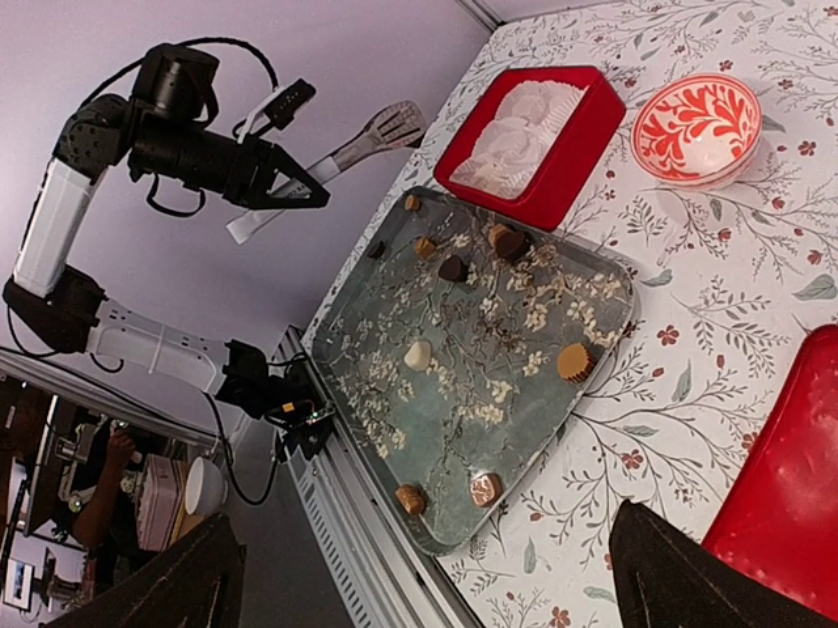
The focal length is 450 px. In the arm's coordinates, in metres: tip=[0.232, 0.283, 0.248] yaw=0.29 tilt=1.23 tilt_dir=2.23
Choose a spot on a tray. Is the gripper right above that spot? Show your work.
Tray: at (490, 402)
Going straight down, the gripper lands at: (690, 541)
Offset right in the image ≈ -0.147 m
Offset up in the image ≈ 0.157 m
Image right, in the arm's axes = (cos(yaw), sin(yaw)) = (cos(0.29), sin(0.29)) = (0.958, 0.286)
Image up, in the arm's axes = (-sin(yaw), cos(yaw)) = (-0.286, 0.958)
Move = offset right × image right + offset up × image up = -0.147 × (0.958, 0.286) + 0.157 × (-0.286, 0.958) = (-0.186, 0.108) m
Goal = tip + move = (0.232, 0.283) + (-0.186, 0.108) = (0.046, 0.391) m
Distance to move = √((-0.186)² + 0.108²) = 0.215 m
Lined up (within 0.02 m)? 0.215 ≥ 0.02, so no
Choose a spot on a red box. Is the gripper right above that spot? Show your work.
Red box: at (568, 164)
Going straight down, the gripper lands at: (690, 541)
Offset right in the image ≈ 0.005 m (measured parallel to the ground, though from here the point appears left of the landing spot)
Offset up in the image ≈ 0.341 m
Image right, in the arm's axes = (cos(yaw), sin(yaw)) = (cos(0.29), sin(0.29)) = (0.958, 0.286)
Image up, in the arm's axes = (-sin(yaw), cos(yaw)) = (-0.286, 0.958)
Move = offset right × image right + offset up × image up = 0.005 × (0.958, 0.286) + 0.341 × (-0.286, 0.958) = (-0.093, 0.328) m
Goal = tip + move = (0.232, 0.283) + (-0.093, 0.328) = (0.139, 0.611) m
Distance to move = √((-0.093)² + 0.328²) = 0.341 m
Lined up (within 0.02 m)? 0.341 ≥ 0.02, so no
